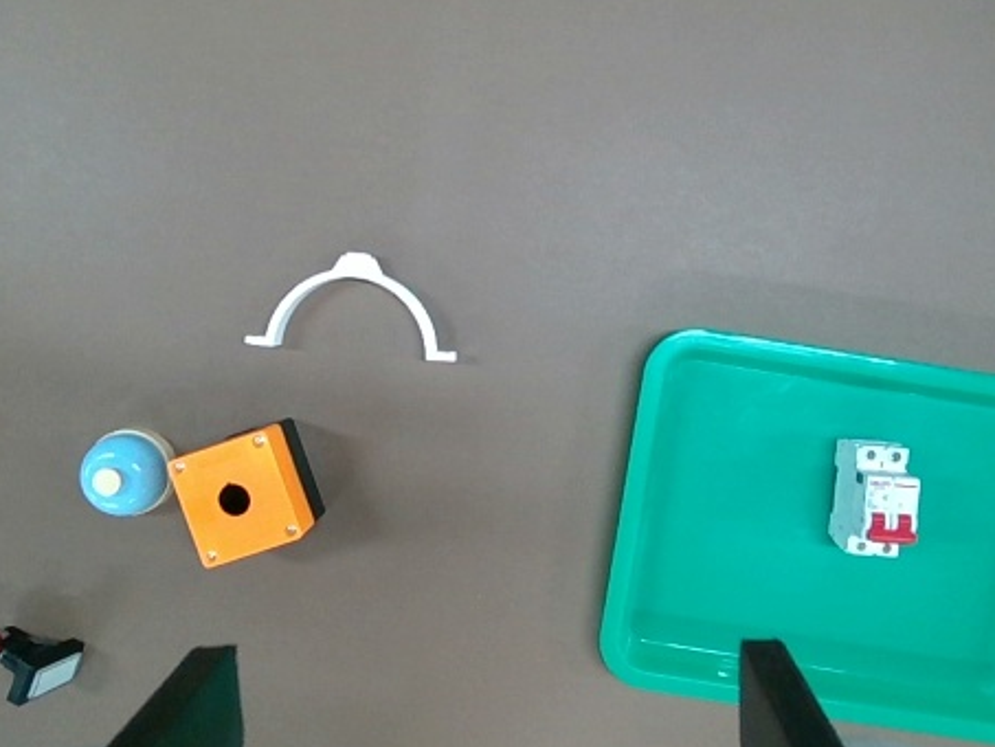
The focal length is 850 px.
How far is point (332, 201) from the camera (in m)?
0.621
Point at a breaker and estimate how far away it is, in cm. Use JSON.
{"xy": [875, 519], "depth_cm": 56.5}
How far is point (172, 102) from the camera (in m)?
0.617
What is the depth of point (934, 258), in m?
0.615
